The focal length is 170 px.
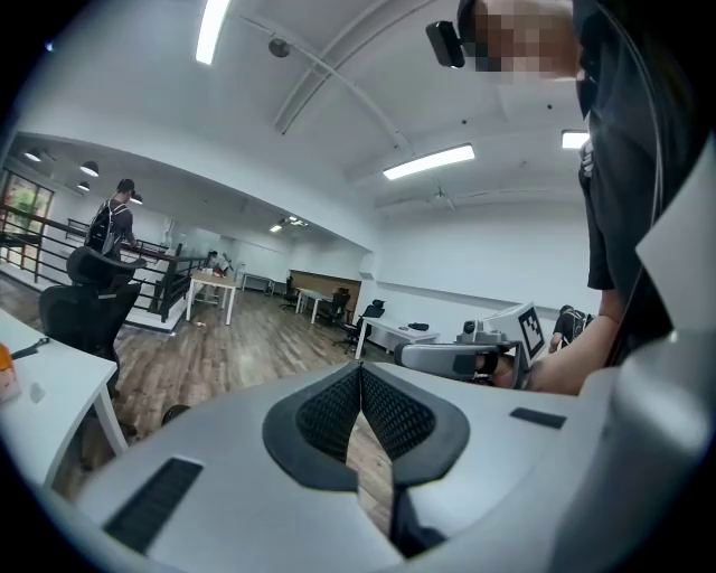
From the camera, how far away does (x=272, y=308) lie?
15.609 ft

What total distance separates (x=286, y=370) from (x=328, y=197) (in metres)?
2.850

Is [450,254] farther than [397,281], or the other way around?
[397,281]

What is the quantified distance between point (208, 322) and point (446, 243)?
446.3cm

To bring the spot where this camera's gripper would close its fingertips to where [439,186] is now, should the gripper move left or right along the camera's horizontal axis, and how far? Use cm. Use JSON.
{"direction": "right", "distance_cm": 121.3}

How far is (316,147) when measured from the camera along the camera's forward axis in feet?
7.628

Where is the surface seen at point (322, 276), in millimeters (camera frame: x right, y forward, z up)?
(-1156, 5511, 235)

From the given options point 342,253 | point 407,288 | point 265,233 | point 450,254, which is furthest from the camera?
point 265,233

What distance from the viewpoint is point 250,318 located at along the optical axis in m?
3.304

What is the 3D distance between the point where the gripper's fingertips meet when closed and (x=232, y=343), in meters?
2.744

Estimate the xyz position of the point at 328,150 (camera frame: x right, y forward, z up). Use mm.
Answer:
(-492, 2383, 2240)

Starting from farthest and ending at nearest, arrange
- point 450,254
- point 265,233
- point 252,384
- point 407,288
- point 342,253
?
1. point 265,233
2. point 342,253
3. point 407,288
4. point 450,254
5. point 252,384

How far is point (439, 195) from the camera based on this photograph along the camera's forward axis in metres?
2.425

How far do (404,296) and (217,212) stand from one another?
21.119 ft

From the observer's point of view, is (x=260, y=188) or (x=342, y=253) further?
(x=342, y=253)

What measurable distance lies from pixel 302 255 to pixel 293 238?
824 millimetres

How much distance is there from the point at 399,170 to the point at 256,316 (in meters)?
4.042

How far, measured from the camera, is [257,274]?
5740 mm

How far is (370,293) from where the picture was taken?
3.938 m

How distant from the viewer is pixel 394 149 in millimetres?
2120

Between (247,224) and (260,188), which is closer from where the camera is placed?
(260,188)

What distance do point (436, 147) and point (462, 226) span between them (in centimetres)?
146.2

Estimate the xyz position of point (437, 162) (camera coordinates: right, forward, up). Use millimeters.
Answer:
(933, 1615, 1414)

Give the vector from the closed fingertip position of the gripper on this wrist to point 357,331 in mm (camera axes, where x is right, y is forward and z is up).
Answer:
(-15, 2996, -844)

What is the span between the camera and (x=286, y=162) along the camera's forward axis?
2.254 m

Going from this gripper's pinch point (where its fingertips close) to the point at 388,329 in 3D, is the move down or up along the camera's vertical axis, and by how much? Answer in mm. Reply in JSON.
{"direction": "down", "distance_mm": 617}

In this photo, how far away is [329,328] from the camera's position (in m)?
4.328
